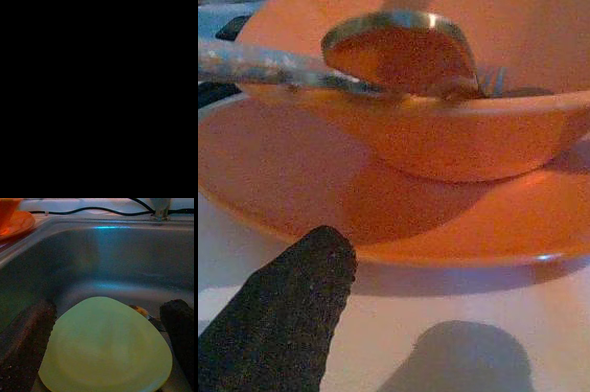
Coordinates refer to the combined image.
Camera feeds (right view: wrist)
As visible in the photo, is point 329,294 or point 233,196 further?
point 233,196

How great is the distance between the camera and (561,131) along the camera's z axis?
12.9 cm

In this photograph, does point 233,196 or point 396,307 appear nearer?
point 396,307

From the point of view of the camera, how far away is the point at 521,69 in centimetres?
22.9

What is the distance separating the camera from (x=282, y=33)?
19.9cm

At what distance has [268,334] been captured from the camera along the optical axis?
0.218 ft

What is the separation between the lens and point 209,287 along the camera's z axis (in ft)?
0.51

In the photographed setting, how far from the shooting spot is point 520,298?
0.13 metres

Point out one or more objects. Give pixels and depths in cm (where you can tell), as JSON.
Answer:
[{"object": "orange plate", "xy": [453, 207], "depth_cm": 16.1}, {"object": "spoon", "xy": [391, 55]}]

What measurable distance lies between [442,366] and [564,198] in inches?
3.18

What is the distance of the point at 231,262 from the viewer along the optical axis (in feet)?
0.53

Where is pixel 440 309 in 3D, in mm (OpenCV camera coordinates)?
(15, 36, 130)

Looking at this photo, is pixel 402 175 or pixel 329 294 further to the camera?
pixel 402 175

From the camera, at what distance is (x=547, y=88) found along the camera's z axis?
218 millimetres

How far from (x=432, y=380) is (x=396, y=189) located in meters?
0.08

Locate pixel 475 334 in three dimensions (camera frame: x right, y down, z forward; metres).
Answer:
(0.024, 0.041, 0.121)

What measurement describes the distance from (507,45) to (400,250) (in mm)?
153
